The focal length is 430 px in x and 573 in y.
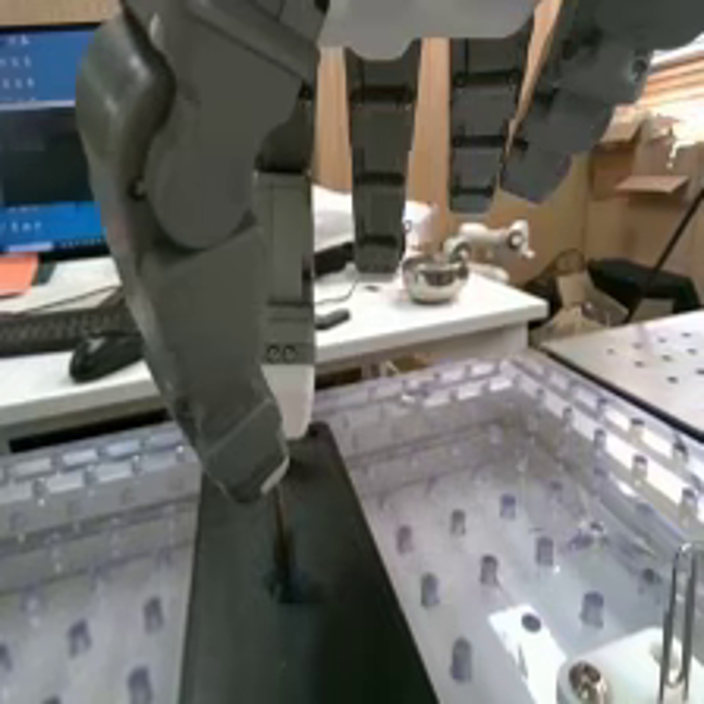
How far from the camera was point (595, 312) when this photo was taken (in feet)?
7.421

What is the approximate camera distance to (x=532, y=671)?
0.130 metres

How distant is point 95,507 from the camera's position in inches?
8.52

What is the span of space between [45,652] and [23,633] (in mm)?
16

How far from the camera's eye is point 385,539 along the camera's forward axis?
0.599 ft

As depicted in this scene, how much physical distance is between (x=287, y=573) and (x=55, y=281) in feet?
4.158

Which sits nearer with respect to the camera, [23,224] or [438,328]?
[438,328]

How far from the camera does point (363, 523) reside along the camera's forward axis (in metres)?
0.177

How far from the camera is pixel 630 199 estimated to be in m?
2.592

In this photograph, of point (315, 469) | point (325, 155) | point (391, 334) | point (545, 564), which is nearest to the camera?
point (545, 564)

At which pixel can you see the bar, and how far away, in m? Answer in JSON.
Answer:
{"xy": [353, 630], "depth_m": 0.136}

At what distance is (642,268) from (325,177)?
1662 mm

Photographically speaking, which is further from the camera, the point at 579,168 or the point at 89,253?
the point at 579,168

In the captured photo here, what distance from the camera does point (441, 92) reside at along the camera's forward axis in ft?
7.721

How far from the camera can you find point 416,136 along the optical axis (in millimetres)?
2365

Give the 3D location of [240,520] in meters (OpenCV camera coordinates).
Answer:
(-0.050, 0.055, 0.184)

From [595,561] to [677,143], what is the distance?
309.4 centimetres

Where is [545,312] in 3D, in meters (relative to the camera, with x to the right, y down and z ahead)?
(0.299, -0.045, 0.682)
